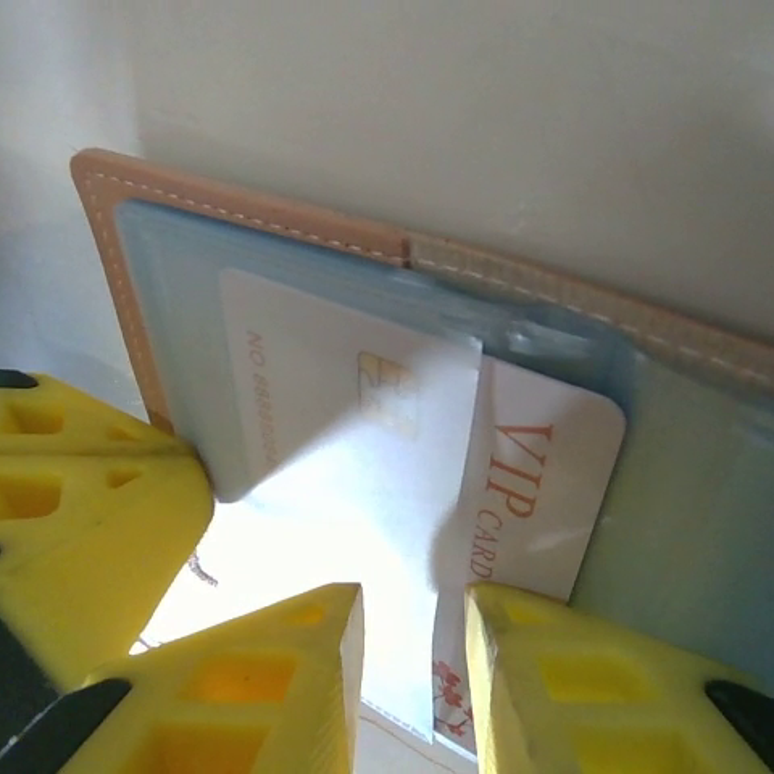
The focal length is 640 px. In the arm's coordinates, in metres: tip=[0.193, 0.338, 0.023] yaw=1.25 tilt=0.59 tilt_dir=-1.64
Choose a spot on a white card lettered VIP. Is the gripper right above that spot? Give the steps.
White card lettered VIP: at (542, 468)
Going straight down, the gripper lands at: (434, 593)
Error right in the picture ≈ 0.014 m
Error up in the picture ≈ 0.032 m
Picture right, in the arm's axes = (cos(yaw), sin(yaw)) = (cos(1.25), sin(1.25)) = (0.315, 0.949)
Picture up, in the arm's axes = (-sin(yaw), cos(yaw)) = (-0.949, 0.315)
Move = error right × picture right + error up × picture up = 0.014 × (0.315, 0.949) + 0.032 × (-0.949, 0.315) = (-0.026, 0.023) m
Goal = tip + move = (0.193, 0.338) + (-0.026, 0.023) = (0.167, 0.361) m
Length of the move = √((-0.026)² + 0.023²) = 0.035 m
Lined up (within 0.02 m)? 0.035 ≥ 0.02, so no
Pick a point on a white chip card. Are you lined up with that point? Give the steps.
White chip card: at (334, 468)
Going straight down, the gripper lands at: (434, 593)
Error right in the picture ≈ -0.016 m
Error up in the picture ≈ 0.018 m
Picture right, in the arm's axes = (cos(yaw), sin(yaw)) = (cos(1.25), sin(1.25)) = (0.315, 0.949)
Picture up, in the arm's axes = (-sin(yaw), cos(yaw)) = (-0.949, 0.315)
Move = error right × picture right + error up × picture up = -0.016 × (0.315, 0.949) + 0.018 × (-0.949, 0.315) = (-0.022, -0.010) m
Goal = tip + move = (0.193, 0.338) + (-0.022, -0.010) = (0.171, 0.328) m
Length of the move = √((-0.022)² + (-0.010)²) = 0.024 m
Lined up (within 0.02 m)? 0.024 ≥ 0.02, so no
